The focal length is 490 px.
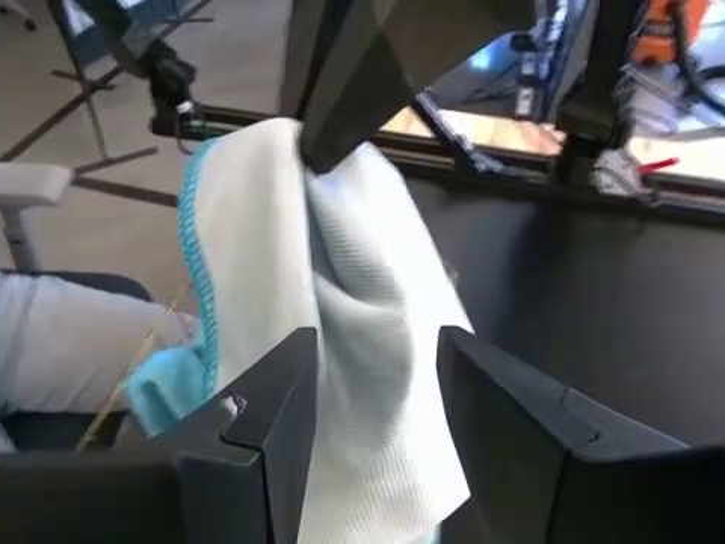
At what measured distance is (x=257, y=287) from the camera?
0.130 metres

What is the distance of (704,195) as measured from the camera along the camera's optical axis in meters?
0.687

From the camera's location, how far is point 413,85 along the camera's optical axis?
5.39 inches

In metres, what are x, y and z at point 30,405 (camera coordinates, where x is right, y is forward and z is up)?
(-0.520, 0.746, -0.210)

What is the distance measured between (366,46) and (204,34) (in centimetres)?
335.9

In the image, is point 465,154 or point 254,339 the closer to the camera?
point 254,339

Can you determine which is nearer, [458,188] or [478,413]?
[478,413]

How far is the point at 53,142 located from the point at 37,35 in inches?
56.52

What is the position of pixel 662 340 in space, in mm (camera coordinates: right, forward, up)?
(324, 537, -74)

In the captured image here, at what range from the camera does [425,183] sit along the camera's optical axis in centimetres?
72.0

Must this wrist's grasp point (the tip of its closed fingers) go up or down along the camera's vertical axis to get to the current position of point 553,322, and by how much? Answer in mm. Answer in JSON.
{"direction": "down", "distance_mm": 38}

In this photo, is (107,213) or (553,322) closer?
(553,322)

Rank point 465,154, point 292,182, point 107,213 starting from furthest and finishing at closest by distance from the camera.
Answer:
point 107,213
point 465,154
point 292,182

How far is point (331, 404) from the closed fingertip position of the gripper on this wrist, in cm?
3.1

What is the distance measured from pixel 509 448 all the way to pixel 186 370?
345 mm

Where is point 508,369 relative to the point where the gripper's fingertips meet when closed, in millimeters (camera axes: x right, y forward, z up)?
(18, -26, 2)

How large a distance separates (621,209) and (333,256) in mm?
665

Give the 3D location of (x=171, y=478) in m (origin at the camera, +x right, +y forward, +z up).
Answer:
(-0.013, 0.033, -0.014)

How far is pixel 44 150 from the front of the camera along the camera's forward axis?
2097 millimetres

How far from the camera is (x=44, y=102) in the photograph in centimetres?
244.9

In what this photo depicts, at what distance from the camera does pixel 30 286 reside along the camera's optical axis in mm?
797

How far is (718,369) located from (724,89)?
2.602 metres

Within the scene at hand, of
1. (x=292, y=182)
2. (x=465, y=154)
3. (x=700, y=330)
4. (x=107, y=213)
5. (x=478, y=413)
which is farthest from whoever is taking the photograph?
(x=107, y=213)

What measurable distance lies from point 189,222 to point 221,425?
9.6 centimetres

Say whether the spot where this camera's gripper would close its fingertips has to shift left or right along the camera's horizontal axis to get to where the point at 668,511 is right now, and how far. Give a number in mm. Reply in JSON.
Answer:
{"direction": "right", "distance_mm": 21}

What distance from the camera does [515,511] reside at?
0.074 m

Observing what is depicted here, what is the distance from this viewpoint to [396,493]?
12.8 cm
